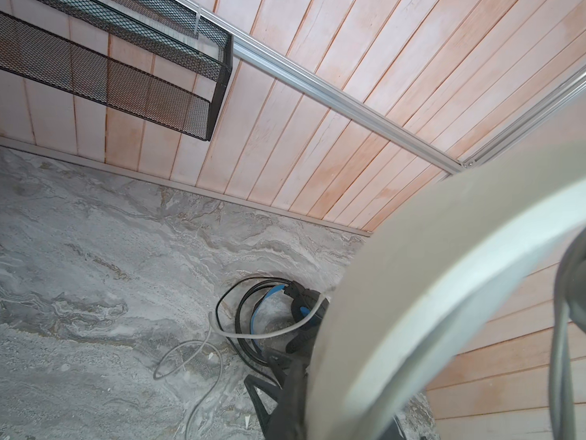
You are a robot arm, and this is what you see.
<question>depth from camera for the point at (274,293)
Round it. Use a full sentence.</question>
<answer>Seen from the camera, the point at (274,293) lies at a depth of 27 inches.</answer>
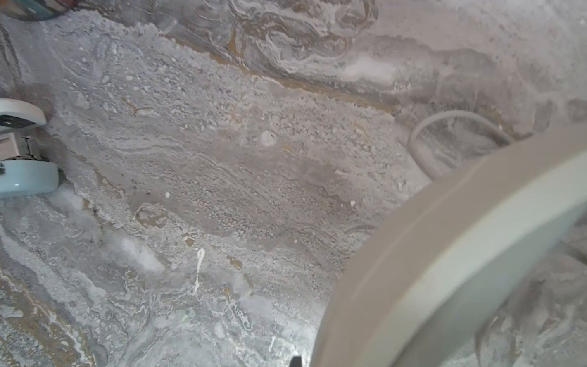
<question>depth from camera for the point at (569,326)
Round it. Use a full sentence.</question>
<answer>Seen from the camera, the point at (569,326) lies at a depth of 7 inches.</answer>
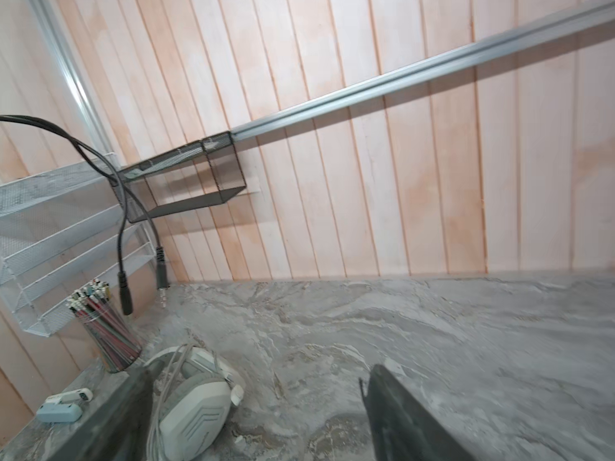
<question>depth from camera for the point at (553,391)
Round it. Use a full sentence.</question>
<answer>Seen from the camera, the point at (553,391) lies at a depth of 16 inches.</answer>
